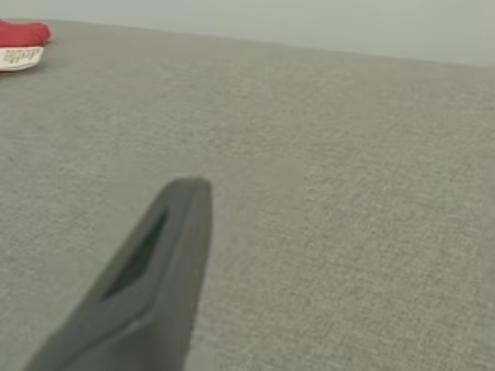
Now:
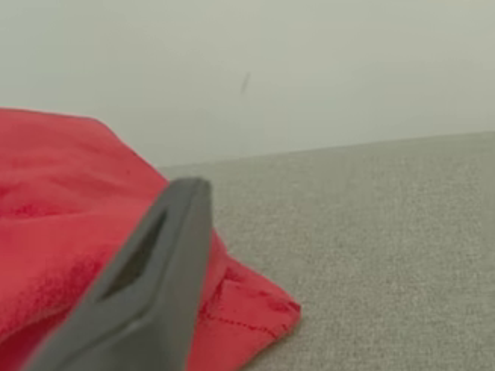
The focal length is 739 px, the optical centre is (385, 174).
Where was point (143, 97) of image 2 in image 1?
out of view
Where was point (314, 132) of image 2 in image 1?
out of view
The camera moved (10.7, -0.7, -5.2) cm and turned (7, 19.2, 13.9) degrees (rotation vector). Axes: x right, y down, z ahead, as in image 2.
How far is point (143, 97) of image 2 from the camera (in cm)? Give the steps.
Same point in image 1: out of view, so can't triangulate
Depth by eye ~ 63.9 cm
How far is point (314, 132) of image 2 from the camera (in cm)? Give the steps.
Same point in image 1: out of view, so can't triangulate
Depth by eye ~ 64.8 cm
